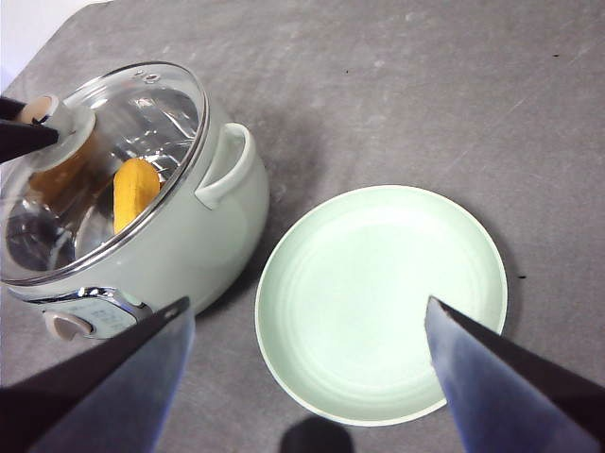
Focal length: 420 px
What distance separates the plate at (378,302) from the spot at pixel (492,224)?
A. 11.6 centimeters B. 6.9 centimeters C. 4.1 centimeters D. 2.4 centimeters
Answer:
A
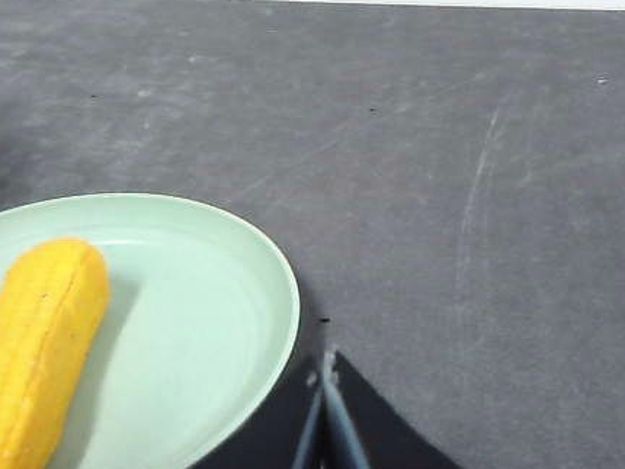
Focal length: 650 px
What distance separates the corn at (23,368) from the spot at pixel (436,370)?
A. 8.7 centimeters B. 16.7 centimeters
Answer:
B
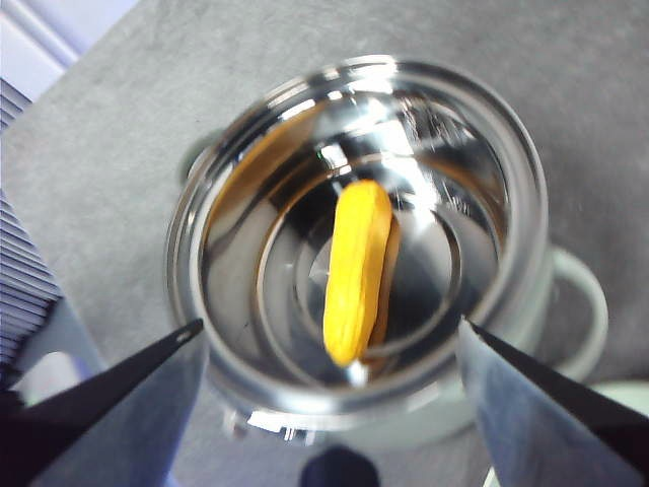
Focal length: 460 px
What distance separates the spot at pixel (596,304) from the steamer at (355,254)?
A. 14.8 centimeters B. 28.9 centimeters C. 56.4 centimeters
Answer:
A
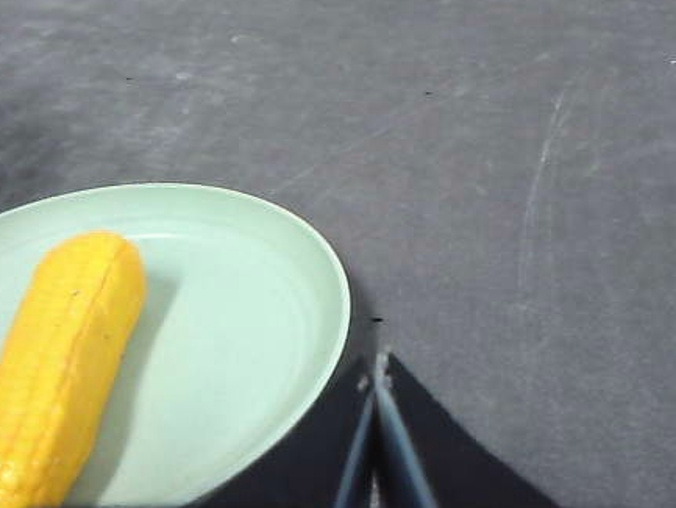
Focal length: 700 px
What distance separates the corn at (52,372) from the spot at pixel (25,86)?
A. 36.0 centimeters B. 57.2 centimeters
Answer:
A
